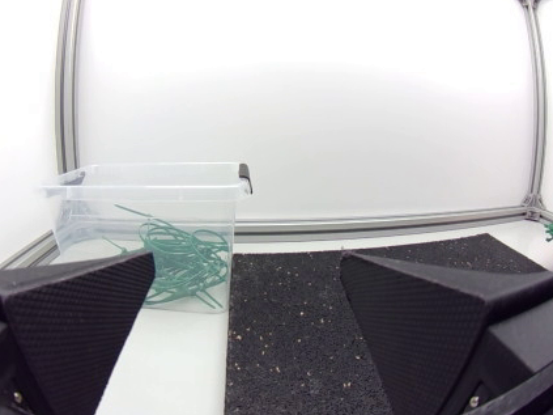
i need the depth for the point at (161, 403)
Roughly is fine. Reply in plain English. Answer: The camera is 9 inches from the point at (161, 403).
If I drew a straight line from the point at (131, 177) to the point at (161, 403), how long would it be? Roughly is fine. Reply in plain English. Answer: Best guess: 14 inches.
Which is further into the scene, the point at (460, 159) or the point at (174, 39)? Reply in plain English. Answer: Farther: the point at (460, 159)
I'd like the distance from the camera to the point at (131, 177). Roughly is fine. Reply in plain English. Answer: That's 18 inches.
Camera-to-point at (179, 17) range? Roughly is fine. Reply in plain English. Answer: About 20 inches from the camera.
